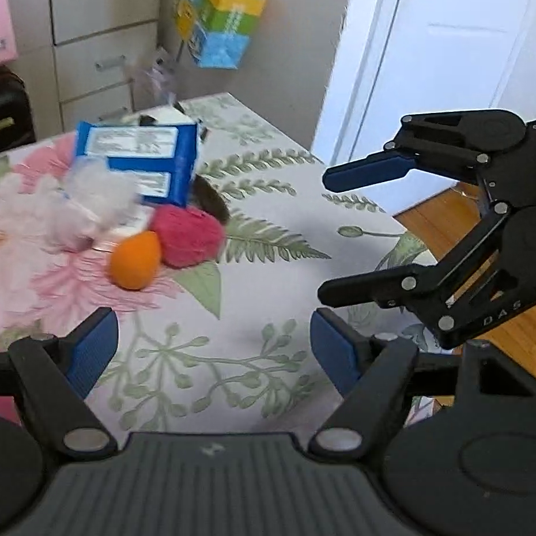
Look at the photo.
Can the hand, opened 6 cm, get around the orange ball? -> yes
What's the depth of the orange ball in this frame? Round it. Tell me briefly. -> The depth of the orange ball is 33 cm.
